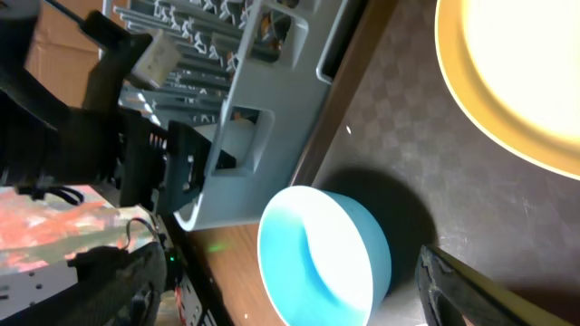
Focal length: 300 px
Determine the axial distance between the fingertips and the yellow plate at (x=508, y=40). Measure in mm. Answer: Still 108 millimeters.
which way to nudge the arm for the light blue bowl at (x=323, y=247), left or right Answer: Pretty sure it's right.
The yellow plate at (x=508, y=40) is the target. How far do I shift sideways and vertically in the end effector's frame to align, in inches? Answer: Aligning the claw with the yellow plate at (x=508, y=40) in the tool frame takes 4.9 inches to the right and 2.6 inches up.
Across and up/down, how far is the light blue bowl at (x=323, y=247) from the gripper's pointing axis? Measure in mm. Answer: Shift 32 millimeters to the right and 112 millimeters down.
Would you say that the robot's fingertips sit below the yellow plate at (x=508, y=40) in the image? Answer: Yes.
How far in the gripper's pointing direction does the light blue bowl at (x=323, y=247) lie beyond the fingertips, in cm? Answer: 14.0 centimeters in the pointing direction.
